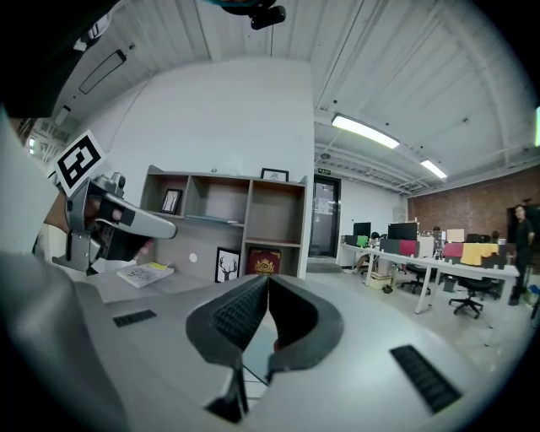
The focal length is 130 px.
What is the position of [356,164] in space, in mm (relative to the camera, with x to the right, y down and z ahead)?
(2277, -1306, 2883)

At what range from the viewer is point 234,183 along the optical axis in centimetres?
64.0

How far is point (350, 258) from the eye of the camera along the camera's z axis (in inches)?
128.85

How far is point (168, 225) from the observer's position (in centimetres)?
14.4

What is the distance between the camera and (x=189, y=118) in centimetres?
72.2

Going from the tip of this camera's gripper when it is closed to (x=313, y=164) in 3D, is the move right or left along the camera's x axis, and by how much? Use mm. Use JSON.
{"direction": "right", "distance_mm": 268}

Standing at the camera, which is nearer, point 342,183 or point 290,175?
point 290,175

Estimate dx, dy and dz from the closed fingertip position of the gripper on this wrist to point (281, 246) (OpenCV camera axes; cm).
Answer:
(6.5, 12.0, 55.7)

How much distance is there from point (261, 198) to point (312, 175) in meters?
0.329

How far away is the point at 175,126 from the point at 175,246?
86.2 cm

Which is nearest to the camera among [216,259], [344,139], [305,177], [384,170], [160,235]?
[160,235]

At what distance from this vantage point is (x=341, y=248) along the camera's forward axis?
3.298 meters

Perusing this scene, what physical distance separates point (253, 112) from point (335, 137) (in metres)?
2.016

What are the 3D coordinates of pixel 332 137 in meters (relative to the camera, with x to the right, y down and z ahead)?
(1.228, -1.503, 2.148)

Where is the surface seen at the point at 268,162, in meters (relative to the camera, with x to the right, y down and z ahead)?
(-0.010, -0.301, 0.710)

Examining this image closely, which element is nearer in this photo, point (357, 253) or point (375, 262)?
point (375, 262)

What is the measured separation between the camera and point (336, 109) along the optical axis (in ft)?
4.903

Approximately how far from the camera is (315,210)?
3.518 meters

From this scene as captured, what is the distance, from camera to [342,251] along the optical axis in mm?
3288

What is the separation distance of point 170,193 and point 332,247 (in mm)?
3820

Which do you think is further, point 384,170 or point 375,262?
point 384,170

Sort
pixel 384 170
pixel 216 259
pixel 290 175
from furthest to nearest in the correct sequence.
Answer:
pixel 384 170, pixel 290 175, pixel 216 259

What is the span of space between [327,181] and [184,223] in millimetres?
3836

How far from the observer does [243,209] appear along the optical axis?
2.227ft

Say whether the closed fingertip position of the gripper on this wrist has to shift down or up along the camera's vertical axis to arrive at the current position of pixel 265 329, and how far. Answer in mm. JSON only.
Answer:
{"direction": "down", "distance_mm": 319}

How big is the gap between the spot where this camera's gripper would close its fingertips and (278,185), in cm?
52.8

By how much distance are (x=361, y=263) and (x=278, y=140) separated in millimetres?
3603
